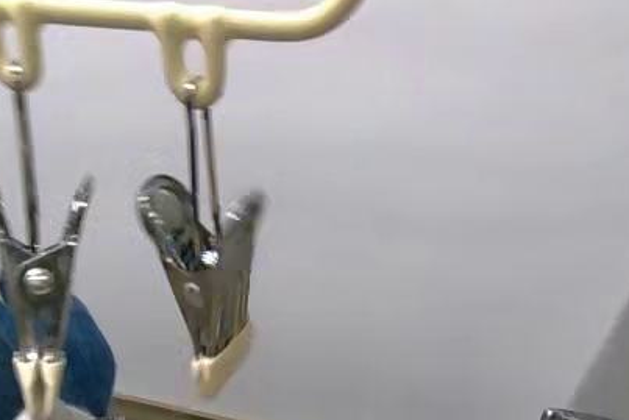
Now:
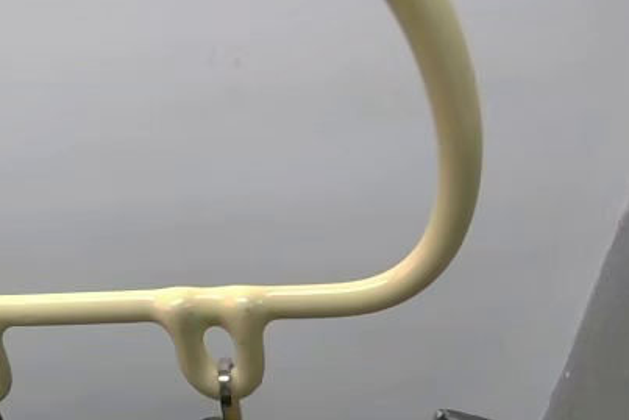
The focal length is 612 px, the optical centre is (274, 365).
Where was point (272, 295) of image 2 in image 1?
moved
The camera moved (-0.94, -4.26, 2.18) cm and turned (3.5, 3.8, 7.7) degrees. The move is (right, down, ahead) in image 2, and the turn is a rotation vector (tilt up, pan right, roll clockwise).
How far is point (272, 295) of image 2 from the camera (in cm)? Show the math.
In image 1: it moved, so can't triangulate
Estimated depth ≈ 11.9 cm
